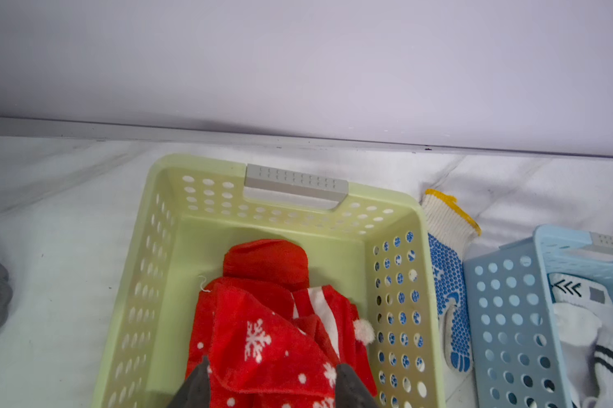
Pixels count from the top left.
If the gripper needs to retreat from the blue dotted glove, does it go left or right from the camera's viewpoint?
left
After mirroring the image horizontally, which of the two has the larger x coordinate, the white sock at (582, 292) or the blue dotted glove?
the blue dotted glove
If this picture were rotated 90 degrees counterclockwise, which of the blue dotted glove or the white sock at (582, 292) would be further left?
the blue dotted glove
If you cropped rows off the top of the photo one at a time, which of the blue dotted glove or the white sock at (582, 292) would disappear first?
the blue dotted glove
